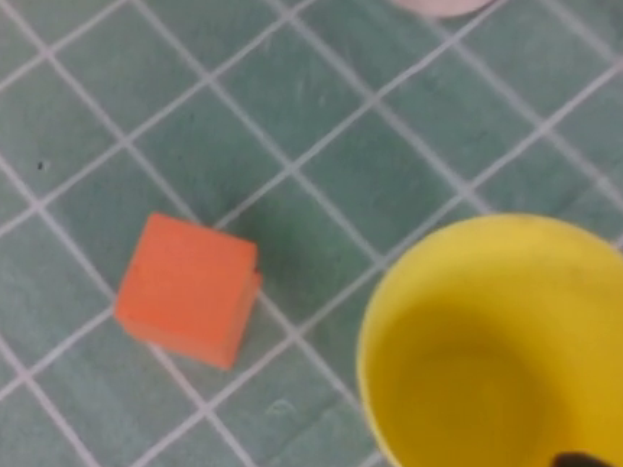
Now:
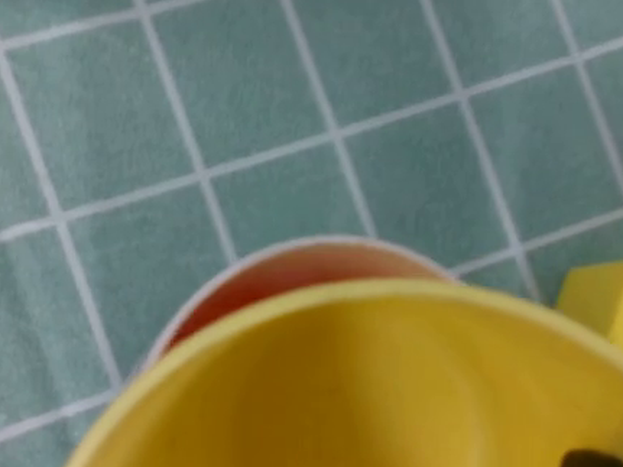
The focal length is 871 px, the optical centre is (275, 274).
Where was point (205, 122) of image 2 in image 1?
out of view
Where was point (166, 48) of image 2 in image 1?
out of view
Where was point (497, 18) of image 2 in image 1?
out of view
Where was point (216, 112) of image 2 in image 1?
out of view
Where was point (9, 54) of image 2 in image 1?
out of view
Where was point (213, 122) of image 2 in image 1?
out of view
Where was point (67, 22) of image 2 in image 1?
out of view
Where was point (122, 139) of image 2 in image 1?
out of view
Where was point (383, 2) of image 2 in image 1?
out of view
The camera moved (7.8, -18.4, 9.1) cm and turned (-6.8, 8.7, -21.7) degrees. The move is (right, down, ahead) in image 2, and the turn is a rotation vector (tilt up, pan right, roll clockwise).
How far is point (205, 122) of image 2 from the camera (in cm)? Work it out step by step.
Same point in image 1: out of view, so can't triangulate
Estimated depth ≈ 25.9 cm
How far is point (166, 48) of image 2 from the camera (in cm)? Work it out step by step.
Same point in image 1: out of view, so can't triangulate
Estimated depth ≈ 25.9 cm
